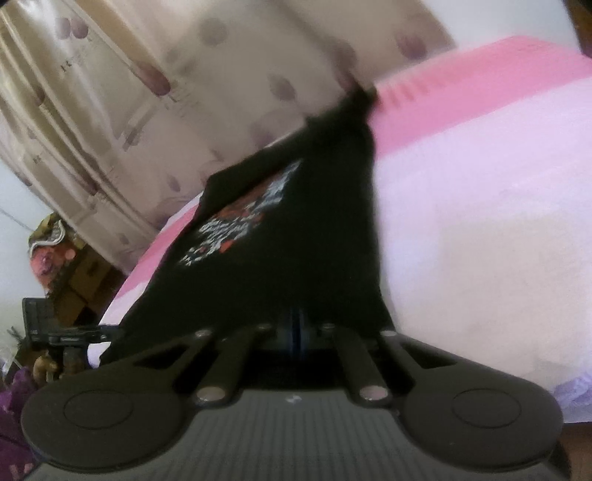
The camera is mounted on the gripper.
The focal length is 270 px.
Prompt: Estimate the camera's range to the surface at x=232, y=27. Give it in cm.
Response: 46.7 centimeters

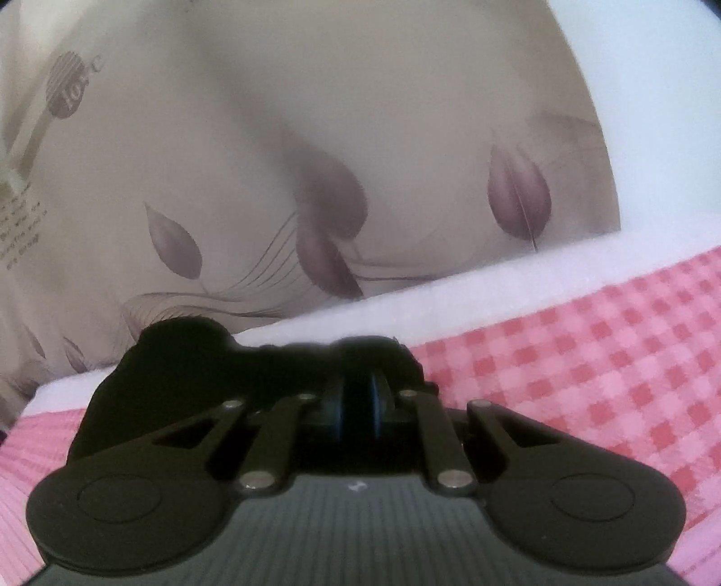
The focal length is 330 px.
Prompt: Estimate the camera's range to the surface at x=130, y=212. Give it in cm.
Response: 28.5 centimeters

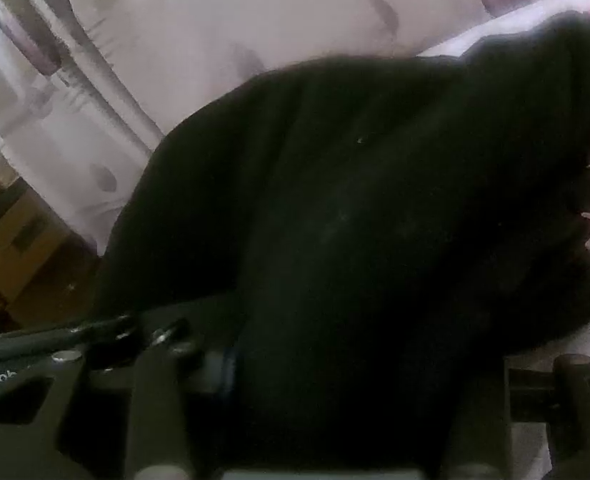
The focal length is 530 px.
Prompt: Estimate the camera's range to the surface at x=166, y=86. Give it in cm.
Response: 79.9 centimeters

